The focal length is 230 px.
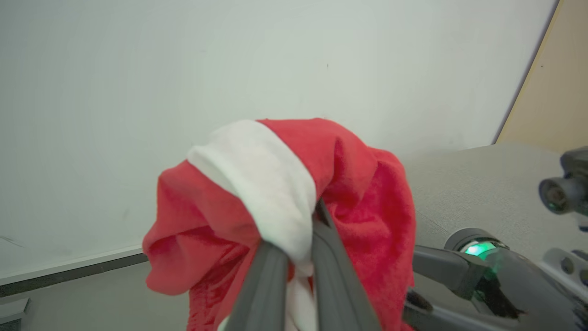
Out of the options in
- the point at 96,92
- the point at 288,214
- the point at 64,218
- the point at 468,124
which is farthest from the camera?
the point at 468,124

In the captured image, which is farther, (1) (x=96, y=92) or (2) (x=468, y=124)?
(2) (x=468, y=124)

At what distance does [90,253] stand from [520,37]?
2.056 meters

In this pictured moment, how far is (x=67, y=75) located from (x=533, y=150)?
53.56 inches

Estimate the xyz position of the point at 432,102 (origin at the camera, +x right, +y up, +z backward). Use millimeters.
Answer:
(619, 334, -987)

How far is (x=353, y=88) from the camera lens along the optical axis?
2.506 feet

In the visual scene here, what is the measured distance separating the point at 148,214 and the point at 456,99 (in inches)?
53.95

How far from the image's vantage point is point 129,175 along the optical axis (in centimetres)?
56.7

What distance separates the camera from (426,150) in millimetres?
1135

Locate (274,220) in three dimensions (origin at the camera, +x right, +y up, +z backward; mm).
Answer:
(-7, -15, -75)

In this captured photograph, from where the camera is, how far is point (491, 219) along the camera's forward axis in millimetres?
455

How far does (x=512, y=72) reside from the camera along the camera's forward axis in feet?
3.930

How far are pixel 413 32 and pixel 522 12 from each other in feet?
2.587

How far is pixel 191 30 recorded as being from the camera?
493 millimetres

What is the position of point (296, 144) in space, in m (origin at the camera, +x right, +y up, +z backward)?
(0.001, 0.013, -0.091)

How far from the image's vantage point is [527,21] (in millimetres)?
1047

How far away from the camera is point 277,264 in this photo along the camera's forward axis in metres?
0.069

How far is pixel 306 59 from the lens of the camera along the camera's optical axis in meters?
0.643

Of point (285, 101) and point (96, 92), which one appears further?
point (285, 101)

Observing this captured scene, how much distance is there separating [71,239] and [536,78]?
7.323 ft

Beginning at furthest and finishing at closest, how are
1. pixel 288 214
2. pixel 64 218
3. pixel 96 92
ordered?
pixel 64 218 > pixel 96 92 > pixel 288 214

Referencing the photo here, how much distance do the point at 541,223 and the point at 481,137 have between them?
118.5 cm

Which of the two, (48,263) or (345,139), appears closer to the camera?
(345,139)
